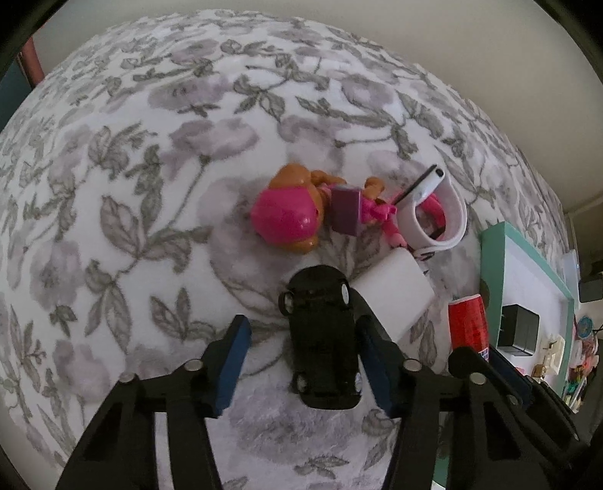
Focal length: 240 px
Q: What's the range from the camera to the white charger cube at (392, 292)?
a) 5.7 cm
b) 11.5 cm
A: b) 11.5 cm
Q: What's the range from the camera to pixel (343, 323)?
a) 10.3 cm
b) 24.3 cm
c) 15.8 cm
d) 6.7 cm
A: a) 10.3 cm
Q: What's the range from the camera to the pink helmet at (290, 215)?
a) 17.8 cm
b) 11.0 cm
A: b) 11.0 cm
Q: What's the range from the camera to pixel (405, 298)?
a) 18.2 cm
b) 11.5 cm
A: b) 11.5 cm
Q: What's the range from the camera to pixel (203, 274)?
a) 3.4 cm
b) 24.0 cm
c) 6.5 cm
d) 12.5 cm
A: d) 12.5 cm
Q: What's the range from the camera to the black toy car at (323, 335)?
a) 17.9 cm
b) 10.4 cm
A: b) 10.4 cm
